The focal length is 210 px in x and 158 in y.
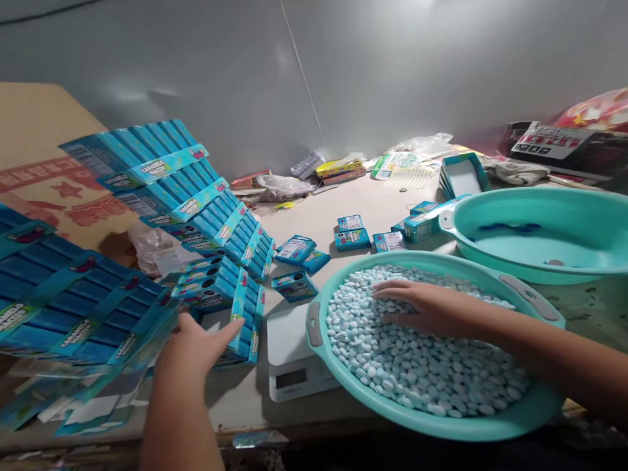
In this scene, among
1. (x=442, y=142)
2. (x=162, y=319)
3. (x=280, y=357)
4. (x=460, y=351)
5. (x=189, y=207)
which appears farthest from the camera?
(x=442, y=142)

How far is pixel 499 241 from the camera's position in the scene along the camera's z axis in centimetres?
46.6

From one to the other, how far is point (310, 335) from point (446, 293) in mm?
210

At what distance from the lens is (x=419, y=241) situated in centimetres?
54.6

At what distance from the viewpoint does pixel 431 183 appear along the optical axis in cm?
78.4

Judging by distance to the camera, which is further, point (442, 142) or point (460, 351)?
point (442, 142)

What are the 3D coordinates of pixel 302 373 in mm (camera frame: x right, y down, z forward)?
(-19, 307, 344)

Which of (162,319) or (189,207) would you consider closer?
(189,207)

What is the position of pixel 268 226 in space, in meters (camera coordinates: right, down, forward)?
(-0.196, -0.050, 0.889)

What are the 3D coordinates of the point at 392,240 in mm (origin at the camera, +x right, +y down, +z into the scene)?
(209, 18, 544)

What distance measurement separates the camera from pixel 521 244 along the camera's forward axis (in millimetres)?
450

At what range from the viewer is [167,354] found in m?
0.282

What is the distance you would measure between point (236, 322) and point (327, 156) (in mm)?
1022

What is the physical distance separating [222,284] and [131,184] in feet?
0.891

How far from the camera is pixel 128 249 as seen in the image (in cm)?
70.0

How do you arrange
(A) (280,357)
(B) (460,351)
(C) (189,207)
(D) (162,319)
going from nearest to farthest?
1. (B) (460,351)
2. (A) (280,357)
3. (C) (189,207)
4. (D) (162,319)

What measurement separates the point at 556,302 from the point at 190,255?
844 mm

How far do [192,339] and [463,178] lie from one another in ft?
2.741

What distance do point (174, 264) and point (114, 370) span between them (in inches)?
13.57

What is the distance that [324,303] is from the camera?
361mm

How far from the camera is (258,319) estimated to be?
466 mm

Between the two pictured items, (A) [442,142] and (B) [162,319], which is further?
(A) [442,142]

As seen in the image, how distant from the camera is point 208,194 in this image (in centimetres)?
47.0
